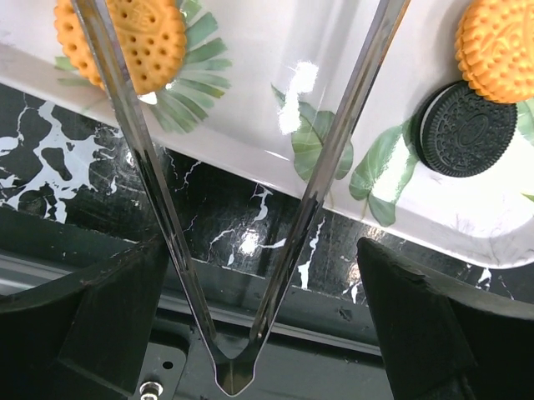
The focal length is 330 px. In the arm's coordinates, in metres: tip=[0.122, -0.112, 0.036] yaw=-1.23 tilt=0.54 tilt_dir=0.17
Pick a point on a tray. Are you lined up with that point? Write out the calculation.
Tray: pixel (250, 75)
Where the gripper would land: (259, 220)
Error right in the image ~ -0.005 m
Error up in the image ~ 0.073 m
Image right, in the arm's axes = (cos(yaw), sin(yaw)) = (cos(-1.23), sin(-1.23)) = (0.334, -0.942)
Image up, in the arm's axes = (-sin(yaw), cos(yaw)) = (0.942, 0.334)
Move = error right * image right + error up * image up = -0.005 * (0.334, -0.942) + 0.073 * (0.942, 0.334) = (0.067, 0.029) m
Target = tip + move = (0.122, -0.112) + (0.067, 0.029) = (0.189, -0.083) m
Distance to move = sqrt(0.067**2 + 0.029**2) = 0.073 m
Lined up (within 0.02 m)? 0.073 >= 0.02, so no
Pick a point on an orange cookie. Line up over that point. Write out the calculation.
Orange cookie: pixel (125, 33)
Where the gripper would land: (259, 220)
Error right in the image ~ -0.053 m
Error up in the image ~ 0.087 m
Image right, in the arm's axes = (cos(yaw), sin(yaw)) = (cos(-1.23), sin(-1.23)) = (0.334, -0.942)
Image up, in the arm's axes = (-sin(yaw), cos(yaw)) = (0.942, 0.334)
Move = error right * image right + error up * image up = -0.053 * (0.334, -0.942) + 0.087 * (0.942, 0.334) = (0.064, 0.079) m
Target = tip + move = (0.122, -0.112) + (0.064, 0.079) = (0.186, -0.033) m
Distance to move = sqrt(0.064**2 + 0.079**2) = 0.102 m
Lined up to begin with (within 0.02 m)? 0.102 >= 0.02, so no
